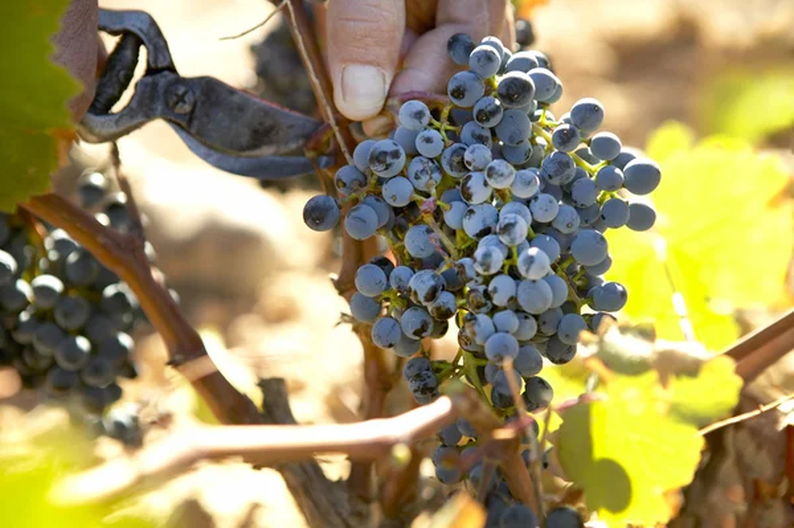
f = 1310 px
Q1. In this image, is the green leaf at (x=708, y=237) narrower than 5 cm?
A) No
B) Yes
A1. A

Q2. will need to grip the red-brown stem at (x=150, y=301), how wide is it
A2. 1.4 cm

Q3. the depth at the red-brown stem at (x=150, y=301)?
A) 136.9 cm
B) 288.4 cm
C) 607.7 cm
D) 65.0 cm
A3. D

